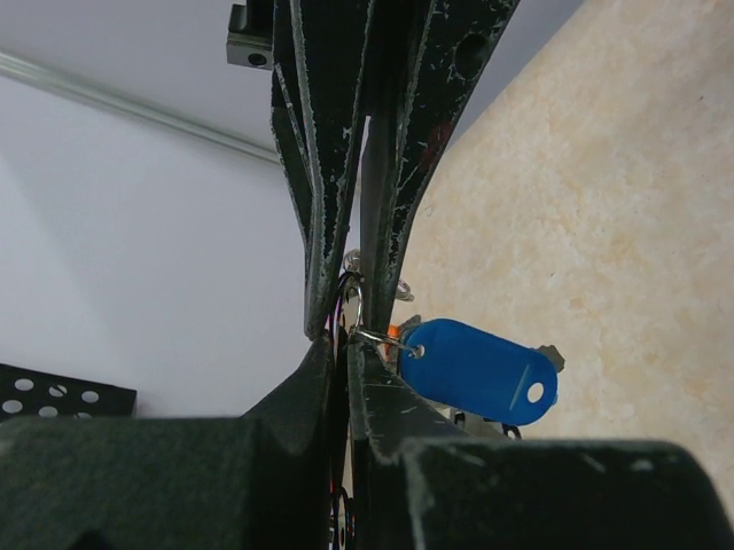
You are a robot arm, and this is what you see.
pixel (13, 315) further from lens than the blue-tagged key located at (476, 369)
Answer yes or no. yes
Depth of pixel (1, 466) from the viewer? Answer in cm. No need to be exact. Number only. 3
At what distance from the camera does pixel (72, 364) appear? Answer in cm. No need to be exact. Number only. 72
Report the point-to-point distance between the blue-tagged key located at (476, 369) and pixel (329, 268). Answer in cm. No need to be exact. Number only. 4
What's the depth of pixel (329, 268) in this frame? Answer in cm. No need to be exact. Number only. 13
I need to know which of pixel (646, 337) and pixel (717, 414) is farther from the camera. pixel (646, 337)
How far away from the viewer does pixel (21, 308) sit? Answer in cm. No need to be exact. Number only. 72
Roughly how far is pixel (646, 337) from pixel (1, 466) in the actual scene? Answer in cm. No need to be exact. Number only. 55
